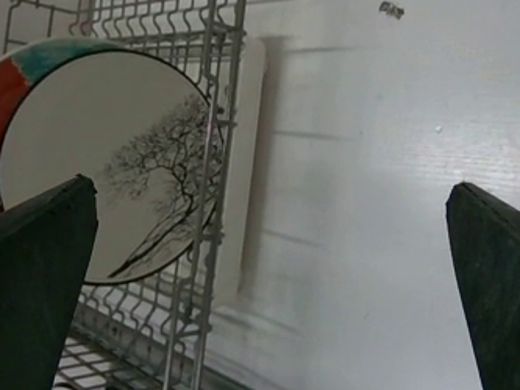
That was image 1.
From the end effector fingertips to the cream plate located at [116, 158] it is 17.3 inches.
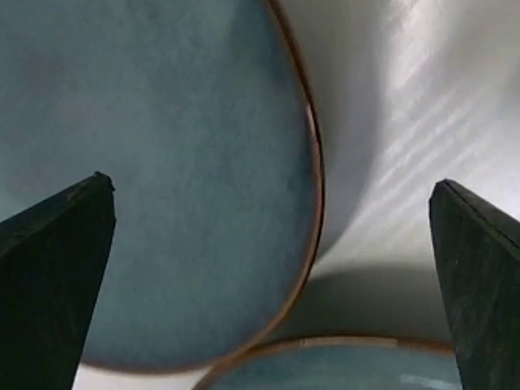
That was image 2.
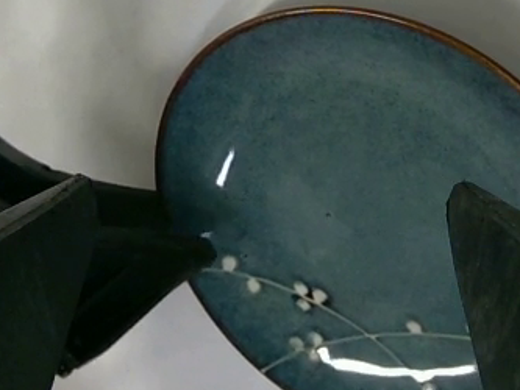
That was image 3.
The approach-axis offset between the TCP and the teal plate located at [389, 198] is 2.4 inches.
